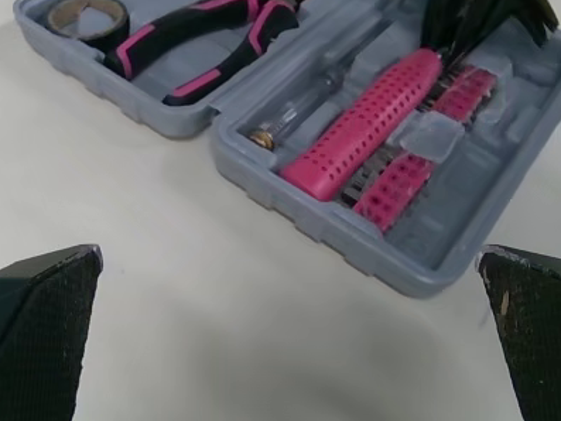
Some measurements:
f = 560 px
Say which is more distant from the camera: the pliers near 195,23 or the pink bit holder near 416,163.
The pliers
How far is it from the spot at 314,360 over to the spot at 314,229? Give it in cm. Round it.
5 centimeters
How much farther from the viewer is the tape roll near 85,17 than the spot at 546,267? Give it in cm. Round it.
20 centimeters
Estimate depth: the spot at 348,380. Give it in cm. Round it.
20 centimeters
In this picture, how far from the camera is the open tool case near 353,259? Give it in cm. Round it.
23 centimeters
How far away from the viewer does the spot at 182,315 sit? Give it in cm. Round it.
21 centimeters
